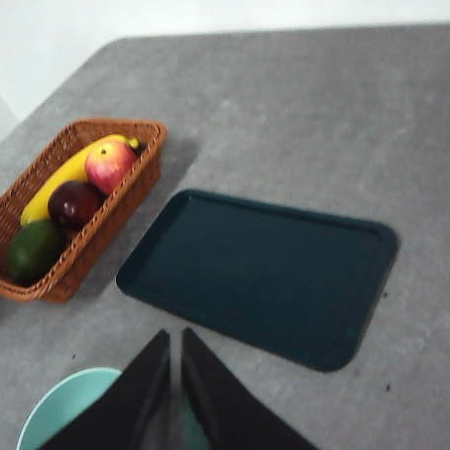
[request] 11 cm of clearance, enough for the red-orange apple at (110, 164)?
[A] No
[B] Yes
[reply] B
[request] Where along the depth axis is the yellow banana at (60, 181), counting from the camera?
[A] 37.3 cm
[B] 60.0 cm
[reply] B
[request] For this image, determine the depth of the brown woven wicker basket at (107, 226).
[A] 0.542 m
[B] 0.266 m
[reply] A
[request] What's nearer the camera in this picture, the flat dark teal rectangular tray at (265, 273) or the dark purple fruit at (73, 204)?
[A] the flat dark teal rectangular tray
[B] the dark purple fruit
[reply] A
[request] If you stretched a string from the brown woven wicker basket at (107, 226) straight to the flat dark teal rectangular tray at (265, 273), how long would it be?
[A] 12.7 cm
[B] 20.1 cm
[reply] B
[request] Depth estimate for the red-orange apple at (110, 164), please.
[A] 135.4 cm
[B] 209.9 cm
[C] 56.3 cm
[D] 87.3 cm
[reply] C
